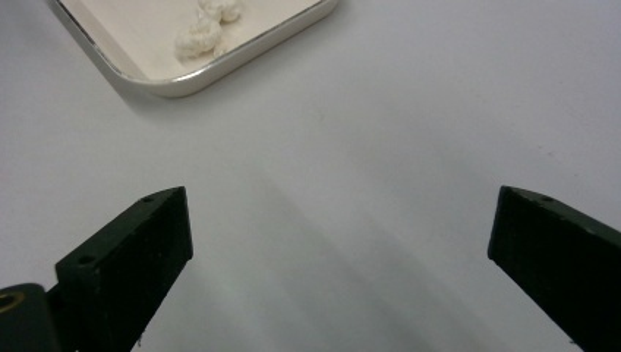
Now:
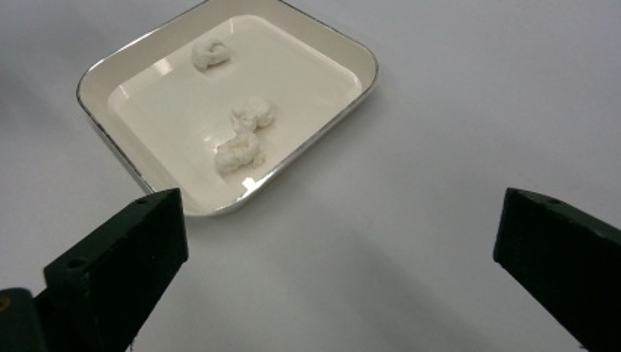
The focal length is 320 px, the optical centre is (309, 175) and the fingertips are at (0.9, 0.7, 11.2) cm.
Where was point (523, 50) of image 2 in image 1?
out of view
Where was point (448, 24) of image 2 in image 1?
out of view
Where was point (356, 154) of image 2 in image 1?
[318, 57]
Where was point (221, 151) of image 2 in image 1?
[181, 34]
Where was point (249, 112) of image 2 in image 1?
[215, 1]
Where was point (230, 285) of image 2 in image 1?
[178, 158]
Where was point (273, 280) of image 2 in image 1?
[220, 157]
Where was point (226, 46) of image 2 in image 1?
out of view
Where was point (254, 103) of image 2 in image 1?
out of view
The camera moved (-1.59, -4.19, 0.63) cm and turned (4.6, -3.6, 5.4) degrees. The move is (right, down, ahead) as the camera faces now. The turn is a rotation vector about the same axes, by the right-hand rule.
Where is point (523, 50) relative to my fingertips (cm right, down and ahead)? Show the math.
Same point in image 1: out of view, so can't triangulate
Depth by eye ~ 21.8 cm
Right of the camera ~ 14.8 cm
Down from the camera ~ -8.6 cm
From the fingertips = (right, down, depth) - fingertips = (14.8, -8.6, 21.8) - (0.9, 0.7, 11.2) = (13.9, -9.3, 10.6) cm
Would closing now pinch that exact spot? no
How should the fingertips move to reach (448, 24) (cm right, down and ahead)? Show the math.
Same point in image 1: out of view, so can't triangulate
Depth by eye ~ 23.6 cm
Right of the camera ~ 10.4 cm
Down from the camera ~ -11.3 cm
From the fingertips = (right, down, depth) - fingertips = (10.4, -11.3, 23.6) - (0.9, 0.7, 11.2) = (9.5, -12.0, 12.4) cm
Would closing now pinch that exact spot? no
